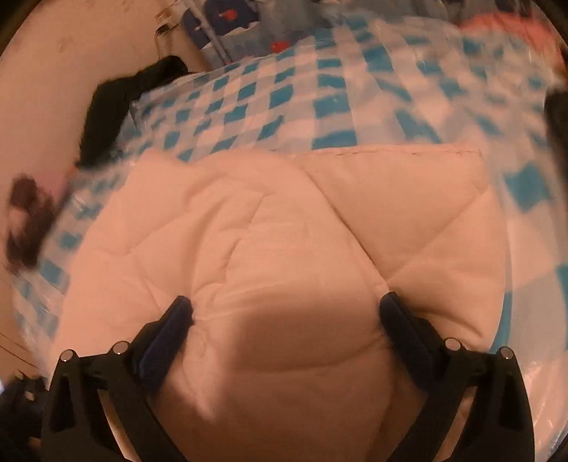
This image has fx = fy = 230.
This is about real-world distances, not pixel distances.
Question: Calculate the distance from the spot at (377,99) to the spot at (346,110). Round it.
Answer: My estimate is 6 cm.

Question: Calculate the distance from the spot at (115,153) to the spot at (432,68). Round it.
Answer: My estimate is 112 cm.

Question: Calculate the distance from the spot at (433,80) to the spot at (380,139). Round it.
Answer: My estimate is 23 cm.

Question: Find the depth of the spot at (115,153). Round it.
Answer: It's roughly 73 cm from the lens.

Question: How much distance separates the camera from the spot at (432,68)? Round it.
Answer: I'd estimate 30 cm.

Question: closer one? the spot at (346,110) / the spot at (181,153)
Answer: The spot at (346,110) is closest.

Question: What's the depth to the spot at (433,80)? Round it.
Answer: Roughly 28 cm.

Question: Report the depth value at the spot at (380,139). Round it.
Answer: Estimated at 25 cm.

